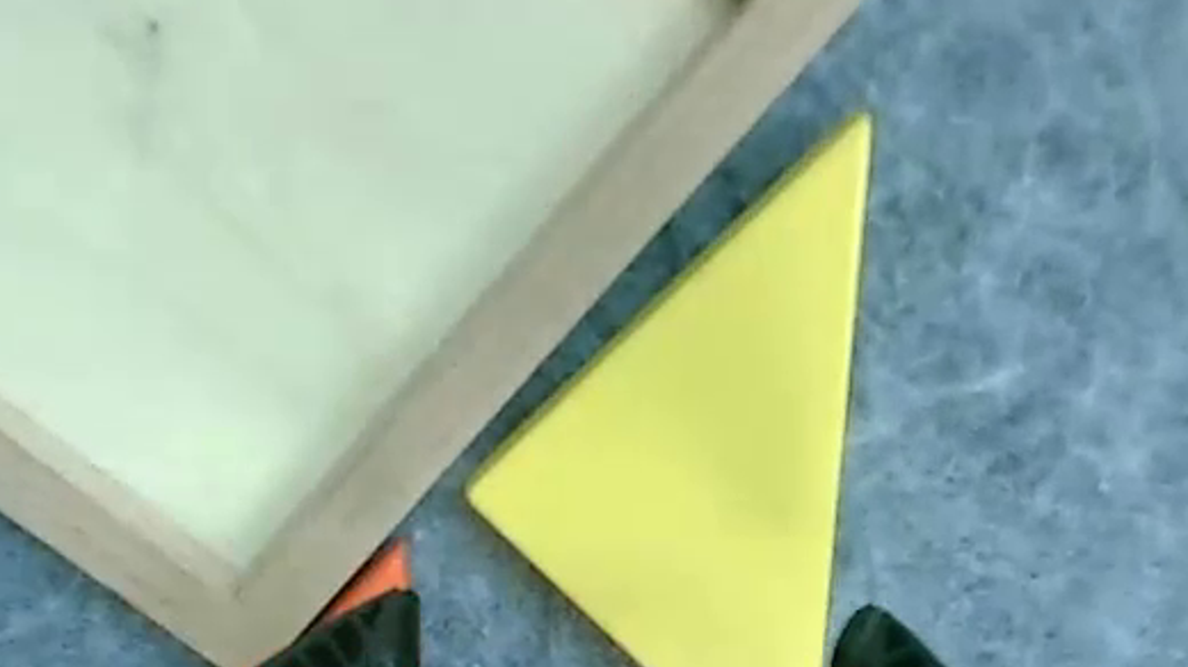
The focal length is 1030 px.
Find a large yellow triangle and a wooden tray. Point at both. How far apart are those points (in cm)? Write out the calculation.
Large yellow triangle: pixel (668, 489), depth ≈ 13.3 cm
Wooden tray: pixel (179, 199), depth ≈ 12.8 cm
Difference across the image ≈ 7.1 cm
Depth difference = 13.3 − 12.8 = 0.5 cm
Total distance = √(difference across the image² + depth difference²) = √(7.1² + 0.5²) = 7.1 cm
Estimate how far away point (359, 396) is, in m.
0.136
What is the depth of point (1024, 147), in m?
0.129
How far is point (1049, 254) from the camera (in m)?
0.132
